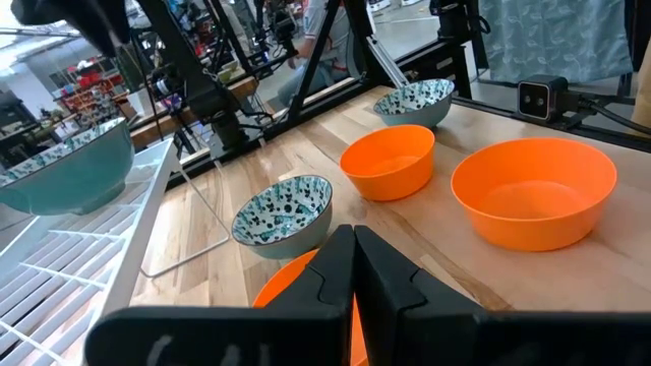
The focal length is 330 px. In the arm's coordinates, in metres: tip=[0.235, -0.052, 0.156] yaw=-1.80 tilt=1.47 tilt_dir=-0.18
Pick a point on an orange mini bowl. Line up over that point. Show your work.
Orange mini bowl: pixel (534, 183)
Spot straight below the gripper: below the image
Error right in the image ~ 0.150 m
Error up in the image ~ 0.206 m
Image right, in the arm's axes = (cos(yaw), sin(yaw)) = (cos(-1.80), sin(-1.80)) = (-0.227, -0.974)
Image up, in the arm's axes = (-sin(yaw), cos(yaw)) = (0.974, -0.227)
Move = error right * image right + error up * image up = 0.150 * (-0.227, -0.974) + 0.206 * (0.974, -0.227) = (0.167, -0.193) m
Goal = tip + move = (0.235, -0.052) + (0.167, -0.193) = (0.402, -0.245) m
Distance to move = sqrt(0.167**2 + (-0.193)**2) = 0.255 m
Lined up to begin with (within 0.02 m)? 0.255 >= 0.02, so no
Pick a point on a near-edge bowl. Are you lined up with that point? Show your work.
Near-edge bowl: pixel (68, 181)
Spot straight below the gripper: below the image
Error right in the image ~ -0.214 m
Error up in the image ~ 0.137 m
Image right, in the arm's axes = (cos(yaw), sin(yaw)) = (cos(-1.80), sin(-1.80)) = (-0.227, -0.974)
Image up, in the arm's axes = (-sin(yaw), cos(yaw)) = (0.974, -0.227)
Move = error right * image right + error up * image up = -0.214 * (-0.227, -0.974) + 0.137 * (0.974, -0.227) = (0.182, 0.177) m
Goal = tip + move = (0.235, -0.052) + (0.182, 0.177) = (0.417, 0.125) m
Distance to move = sqrt(0.182**2 + 0.177**2) = 0.254 m
Lined up (within 0.02 m)? 0.254 >= 0.02, so no
